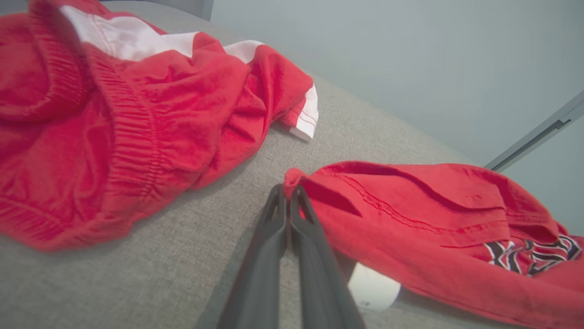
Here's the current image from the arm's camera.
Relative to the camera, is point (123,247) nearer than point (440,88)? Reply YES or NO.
YES
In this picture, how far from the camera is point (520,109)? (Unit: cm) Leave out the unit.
57.1
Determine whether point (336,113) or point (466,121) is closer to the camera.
point (336,113)
